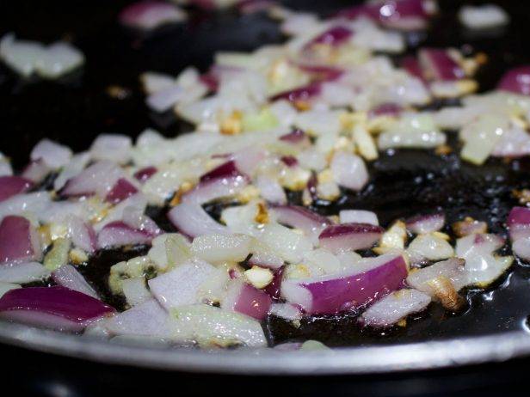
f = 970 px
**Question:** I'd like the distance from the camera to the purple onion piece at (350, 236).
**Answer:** Approximately 0.185 m

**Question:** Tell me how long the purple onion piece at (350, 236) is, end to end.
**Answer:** Approximately 0.013 m

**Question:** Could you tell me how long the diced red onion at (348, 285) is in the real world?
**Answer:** Approximately 0.022 m

